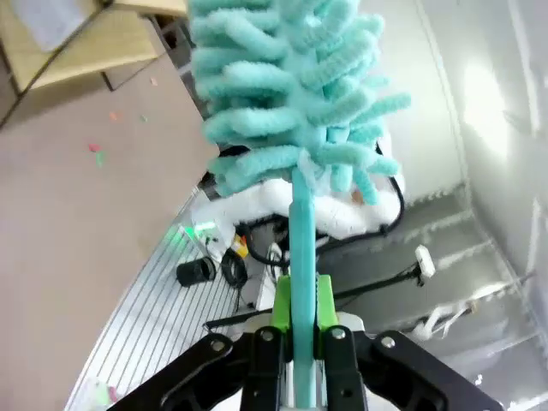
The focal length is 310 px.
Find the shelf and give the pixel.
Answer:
(78, 39)

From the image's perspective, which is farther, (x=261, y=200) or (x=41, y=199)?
(x=261, y=200)

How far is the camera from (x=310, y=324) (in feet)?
0.38

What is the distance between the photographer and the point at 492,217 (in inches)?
117.46

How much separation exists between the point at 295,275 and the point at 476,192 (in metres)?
4.07

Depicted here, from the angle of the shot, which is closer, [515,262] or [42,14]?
[42,14]

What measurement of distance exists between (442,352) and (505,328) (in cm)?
65.4

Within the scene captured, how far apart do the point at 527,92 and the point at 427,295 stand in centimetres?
213.1

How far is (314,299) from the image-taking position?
11.7 centimetres

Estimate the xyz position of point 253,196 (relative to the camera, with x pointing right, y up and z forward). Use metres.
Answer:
(-0.072, 0.046, 1.032)

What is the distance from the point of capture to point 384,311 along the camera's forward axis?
2.91 meters

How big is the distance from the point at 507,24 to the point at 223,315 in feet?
8.15

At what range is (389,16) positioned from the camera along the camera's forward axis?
9.202ft

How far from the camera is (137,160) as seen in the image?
2.336ft

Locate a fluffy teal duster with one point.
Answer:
(290, 103)

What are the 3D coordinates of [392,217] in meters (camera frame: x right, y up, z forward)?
(0.353, -0.020, 0.885)

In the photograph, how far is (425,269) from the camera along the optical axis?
23.09 inches

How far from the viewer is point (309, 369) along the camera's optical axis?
11.2 centimetres
